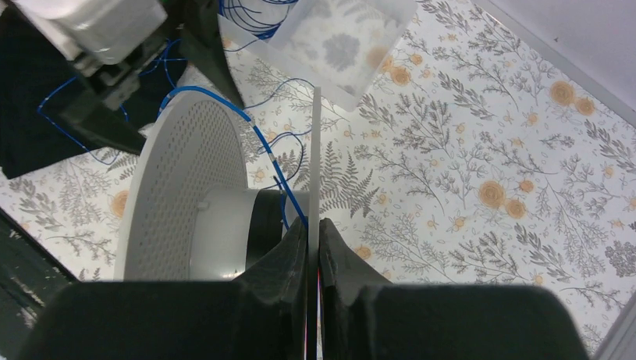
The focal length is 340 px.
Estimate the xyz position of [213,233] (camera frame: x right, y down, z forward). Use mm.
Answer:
(-52, 27, 168)

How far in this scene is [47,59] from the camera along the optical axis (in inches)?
18.22

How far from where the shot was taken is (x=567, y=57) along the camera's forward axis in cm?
53.8

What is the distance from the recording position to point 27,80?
0.465 metres

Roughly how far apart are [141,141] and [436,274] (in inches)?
16.09

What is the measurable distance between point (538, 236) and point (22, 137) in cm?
74.5

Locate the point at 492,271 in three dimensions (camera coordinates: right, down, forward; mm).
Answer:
(250, 131, 481)

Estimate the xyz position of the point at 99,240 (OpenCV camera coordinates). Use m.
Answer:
(-0.304, 0.084, 0.462)

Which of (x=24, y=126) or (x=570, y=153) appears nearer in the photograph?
(x=24, y=126)

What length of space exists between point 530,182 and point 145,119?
0.563 meters

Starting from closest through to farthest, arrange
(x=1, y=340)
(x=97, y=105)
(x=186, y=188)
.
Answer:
(x=186, y=188), (x=97, y=105), (x=1, y=340)

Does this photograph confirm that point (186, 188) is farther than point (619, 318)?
No

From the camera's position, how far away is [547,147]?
0.512 m

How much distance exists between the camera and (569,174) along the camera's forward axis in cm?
50.8

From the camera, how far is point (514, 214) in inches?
19.47

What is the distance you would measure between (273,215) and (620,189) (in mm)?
584

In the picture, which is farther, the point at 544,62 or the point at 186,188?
the point at 544,62

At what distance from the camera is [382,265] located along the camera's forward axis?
18.72 inches

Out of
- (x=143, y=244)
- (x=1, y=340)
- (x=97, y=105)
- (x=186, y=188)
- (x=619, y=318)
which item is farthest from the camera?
(x=619, y=318)

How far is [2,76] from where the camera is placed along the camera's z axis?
467mm

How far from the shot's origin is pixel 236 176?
0.739ft

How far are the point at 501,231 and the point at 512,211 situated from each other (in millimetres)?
35

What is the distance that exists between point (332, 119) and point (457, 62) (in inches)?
8.66
